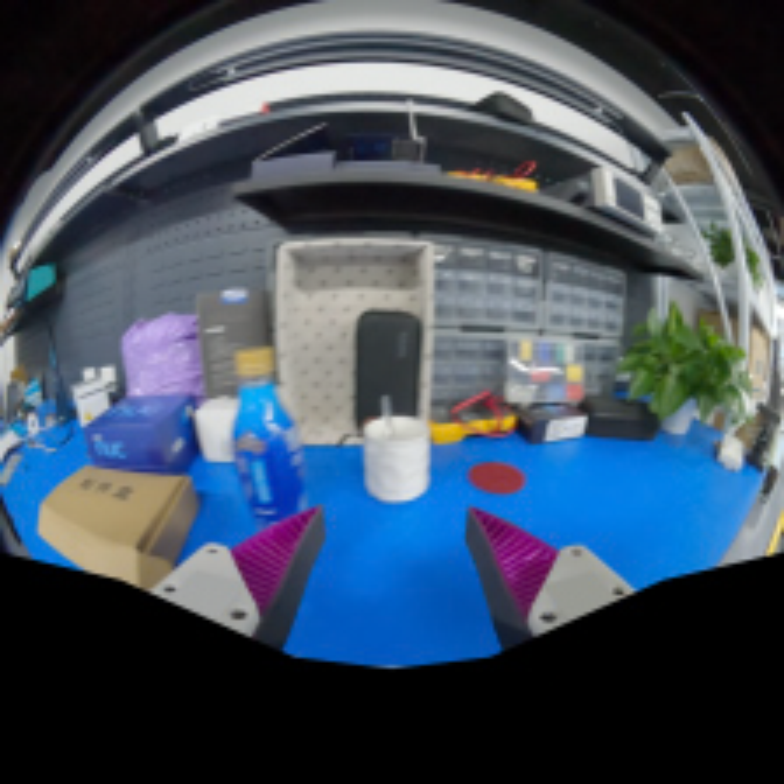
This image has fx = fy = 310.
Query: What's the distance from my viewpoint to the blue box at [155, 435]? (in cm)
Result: 33.4 cm
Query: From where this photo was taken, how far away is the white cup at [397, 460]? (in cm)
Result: 36.3 cm
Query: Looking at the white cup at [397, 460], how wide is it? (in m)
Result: 0.080 m
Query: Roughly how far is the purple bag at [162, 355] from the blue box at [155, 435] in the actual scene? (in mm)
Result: 221 mm
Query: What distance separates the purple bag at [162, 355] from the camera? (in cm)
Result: 46.9 cm
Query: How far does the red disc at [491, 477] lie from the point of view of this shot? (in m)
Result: 0.435 m
